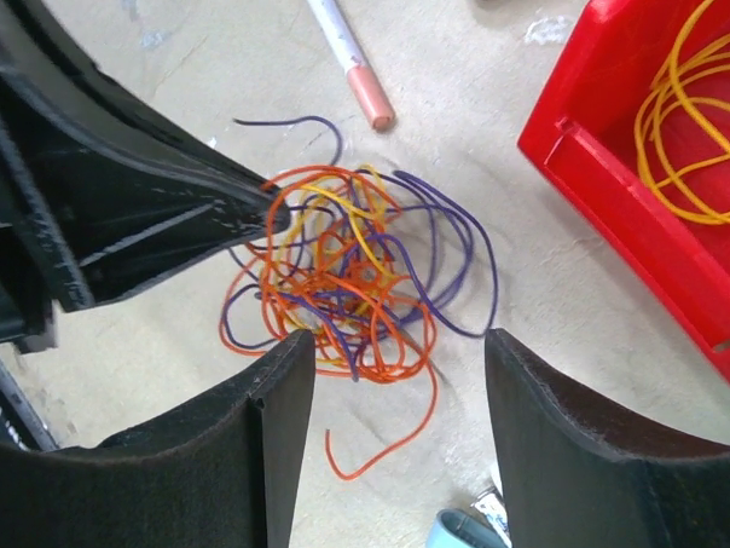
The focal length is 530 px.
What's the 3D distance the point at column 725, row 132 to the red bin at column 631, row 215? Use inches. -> About 2.5 in
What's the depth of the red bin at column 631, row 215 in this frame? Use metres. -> About 0.175 m
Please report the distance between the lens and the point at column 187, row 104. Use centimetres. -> About 32.3 cm
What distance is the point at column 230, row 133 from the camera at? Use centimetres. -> About 30.8 cm
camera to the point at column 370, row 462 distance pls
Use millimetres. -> About 259 mm
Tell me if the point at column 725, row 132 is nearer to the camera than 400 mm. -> Yes
